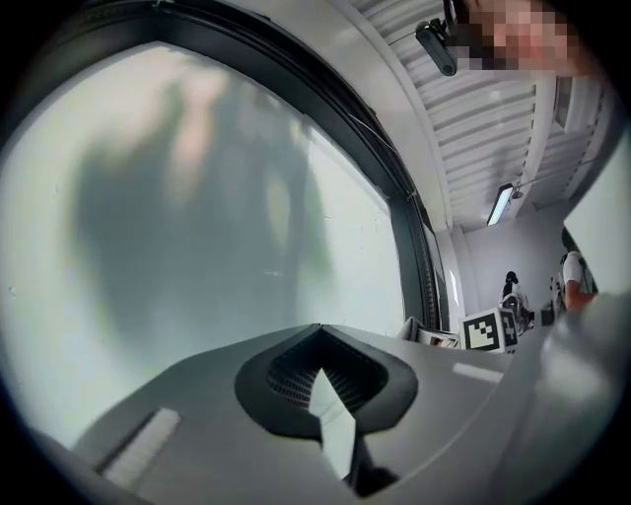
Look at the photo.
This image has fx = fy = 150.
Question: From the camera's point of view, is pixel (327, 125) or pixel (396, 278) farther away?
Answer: pixel (396, 278)

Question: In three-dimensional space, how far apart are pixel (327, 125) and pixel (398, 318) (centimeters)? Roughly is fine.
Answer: 52

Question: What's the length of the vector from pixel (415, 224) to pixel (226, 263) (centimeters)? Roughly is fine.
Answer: 54

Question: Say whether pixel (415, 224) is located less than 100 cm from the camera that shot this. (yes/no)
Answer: Yes

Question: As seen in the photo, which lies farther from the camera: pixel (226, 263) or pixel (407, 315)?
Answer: pixel (407, 315)

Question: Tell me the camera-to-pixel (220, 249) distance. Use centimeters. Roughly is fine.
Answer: 12

